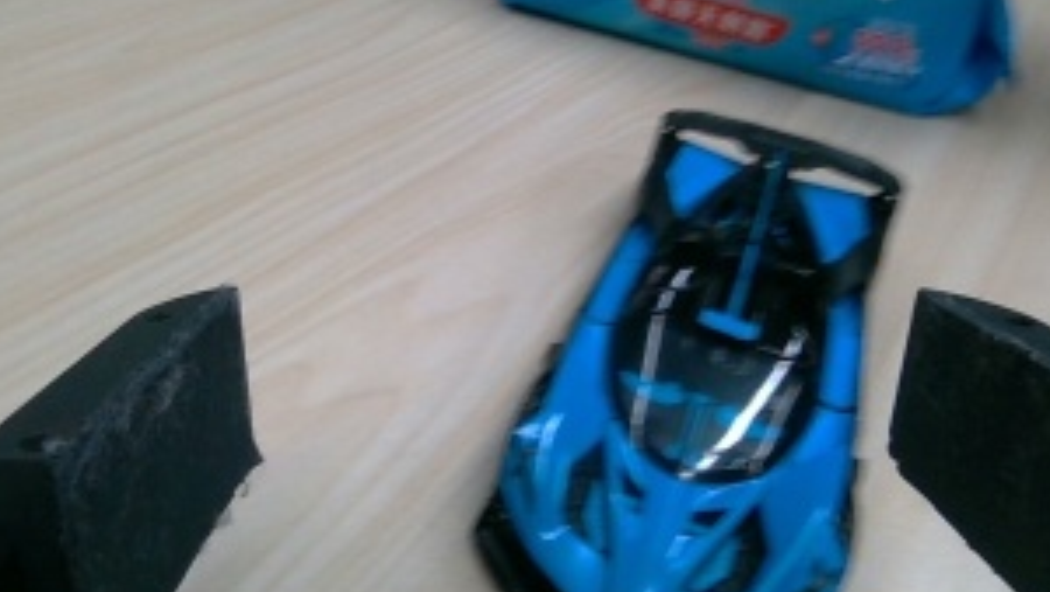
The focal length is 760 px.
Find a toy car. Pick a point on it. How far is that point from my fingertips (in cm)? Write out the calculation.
Where the fingertips would meet: pixel (568, 324), depth ~ 11.4 cm
Toy car: pixel (666, 520), depth ~ 14.0 cm
Ahead = object depth - fingertip depth = 14.0 - 11.4 = 2.6 cm
Right of the fingertips ~ 2.0 cm
Down from the fingertips ~ 3.8 cm
Straight-line distance = sqrt(ahead**2 + right**2 + down**2) = sqrt(2.6**2 + 2.0**2 + 3.8**2) = 5.0 cm
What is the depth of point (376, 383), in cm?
18.2
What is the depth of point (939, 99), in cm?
29.2
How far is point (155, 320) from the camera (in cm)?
8.5
